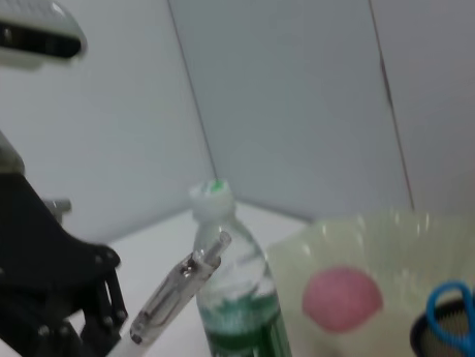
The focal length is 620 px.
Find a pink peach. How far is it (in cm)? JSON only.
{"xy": [341, 296], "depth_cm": 51.9}
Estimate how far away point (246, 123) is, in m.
0.888
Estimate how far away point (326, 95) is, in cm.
72.0
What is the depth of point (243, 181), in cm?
95.0
